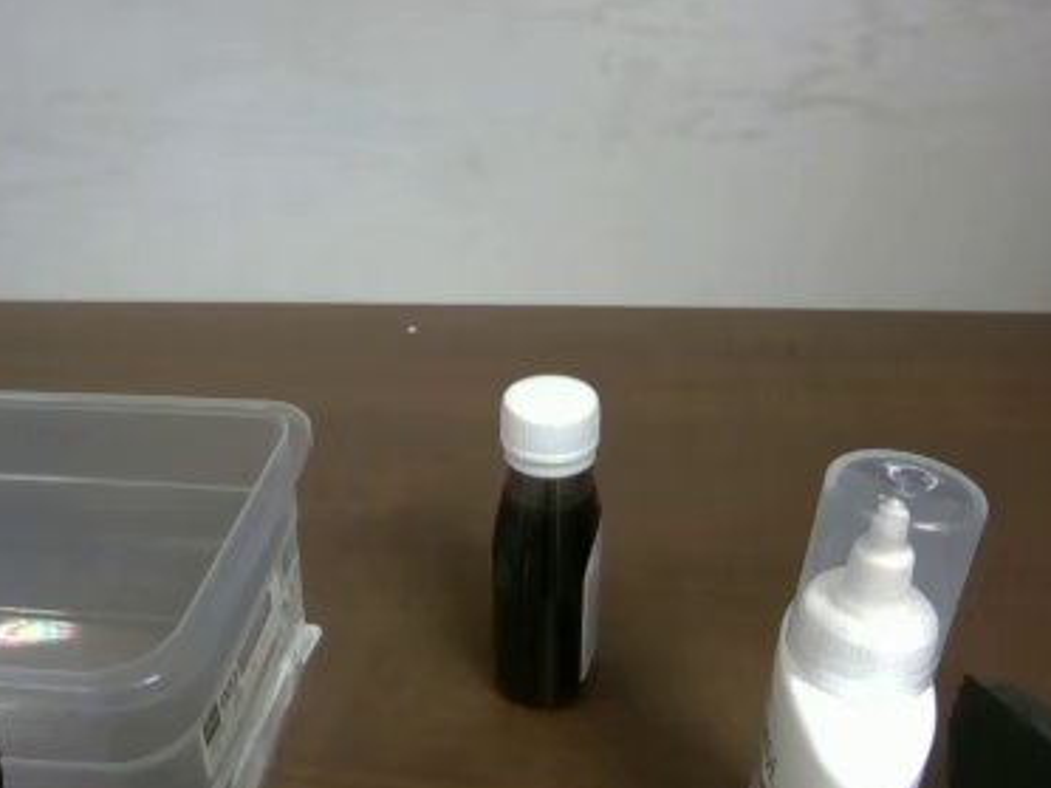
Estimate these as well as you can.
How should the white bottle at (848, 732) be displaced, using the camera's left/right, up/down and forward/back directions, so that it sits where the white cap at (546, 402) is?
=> left by 4.9 centimeters, up by 6.7 centimeters and forward by 9.5 centimeters
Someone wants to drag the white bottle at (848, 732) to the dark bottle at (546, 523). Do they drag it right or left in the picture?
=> left
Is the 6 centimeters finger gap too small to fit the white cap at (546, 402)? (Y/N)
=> N
